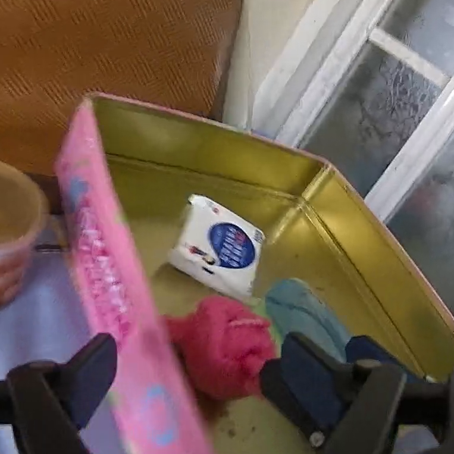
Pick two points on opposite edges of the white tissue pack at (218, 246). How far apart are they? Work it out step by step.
Physical size ≈ 7.0 cm
Opposite edges: (180, 234), (260, 260)
Size in the image = √((260 - 180)² + (260 - 234)²) = 84 px
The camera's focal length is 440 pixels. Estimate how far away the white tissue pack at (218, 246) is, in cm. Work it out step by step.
Depth = focal length · physical size / size in the image = 440 · 7.0 / 84 = 36.7 cm
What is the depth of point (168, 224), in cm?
36.7
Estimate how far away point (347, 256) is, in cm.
47.1
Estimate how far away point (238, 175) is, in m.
0.461
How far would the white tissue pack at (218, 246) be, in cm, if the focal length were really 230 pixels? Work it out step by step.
Depth = focal length · physical size / size in the image = 230 · 7.0 / 84 = 19.2 cm
